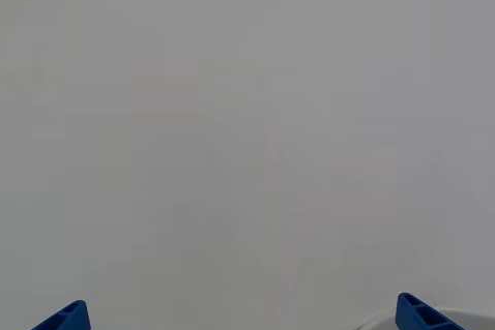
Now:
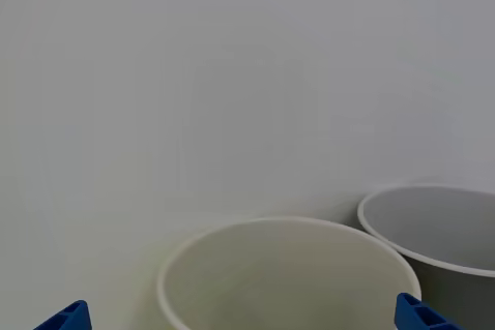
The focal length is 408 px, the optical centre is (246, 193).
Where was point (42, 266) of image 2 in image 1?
out of view
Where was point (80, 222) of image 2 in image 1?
out of view
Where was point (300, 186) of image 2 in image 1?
out of view
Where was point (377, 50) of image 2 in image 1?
[353, 138]
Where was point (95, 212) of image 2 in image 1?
out of view
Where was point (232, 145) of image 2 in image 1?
out of view
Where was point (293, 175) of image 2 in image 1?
out of view
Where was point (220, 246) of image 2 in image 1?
out of view
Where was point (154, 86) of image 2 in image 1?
out of view
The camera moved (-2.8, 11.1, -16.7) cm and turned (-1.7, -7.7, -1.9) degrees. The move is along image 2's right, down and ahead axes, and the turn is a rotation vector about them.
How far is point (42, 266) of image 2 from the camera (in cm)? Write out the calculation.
In image 1: out of view, so can't triangulate
Estimated depth ≈ 35.1 cm
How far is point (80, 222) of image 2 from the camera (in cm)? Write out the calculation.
In image 1: out of view, so can't triangulate
Estimated depth ≈ 35.3 cm
